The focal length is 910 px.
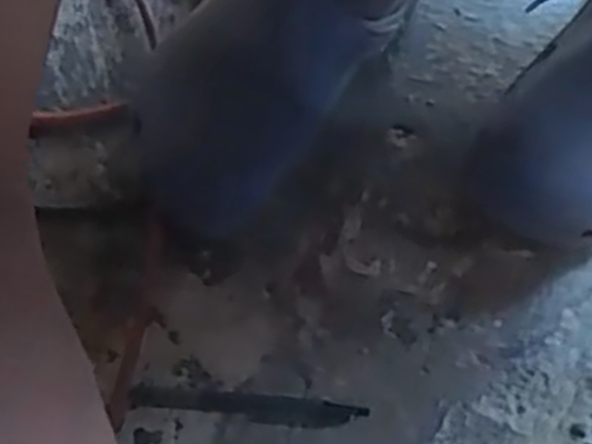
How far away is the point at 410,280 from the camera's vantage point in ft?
1.883

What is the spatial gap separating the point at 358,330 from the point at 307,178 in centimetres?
10.1

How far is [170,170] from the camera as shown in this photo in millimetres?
541

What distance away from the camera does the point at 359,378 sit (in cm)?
54.3

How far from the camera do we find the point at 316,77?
0.555 m

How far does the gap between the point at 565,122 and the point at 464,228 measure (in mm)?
83

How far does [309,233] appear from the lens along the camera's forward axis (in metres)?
0.577

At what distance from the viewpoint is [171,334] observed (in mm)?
538

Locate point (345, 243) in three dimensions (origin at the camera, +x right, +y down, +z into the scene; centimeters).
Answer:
(2.9, 1.4, 57.7)

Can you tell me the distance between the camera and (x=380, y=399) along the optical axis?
1.777 feet

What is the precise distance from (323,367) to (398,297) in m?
0.064

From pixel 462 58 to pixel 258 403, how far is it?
0.274 metres

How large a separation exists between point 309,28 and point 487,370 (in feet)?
0.737

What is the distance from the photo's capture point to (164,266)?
54.3cm

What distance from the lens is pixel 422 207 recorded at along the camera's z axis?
594mm

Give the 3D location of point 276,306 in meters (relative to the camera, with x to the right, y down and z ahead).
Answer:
(-0.012, 0.052, 0.557)

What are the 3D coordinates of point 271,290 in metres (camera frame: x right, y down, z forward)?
(-0.016, 0.042, 0.560)

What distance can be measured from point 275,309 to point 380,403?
83mm
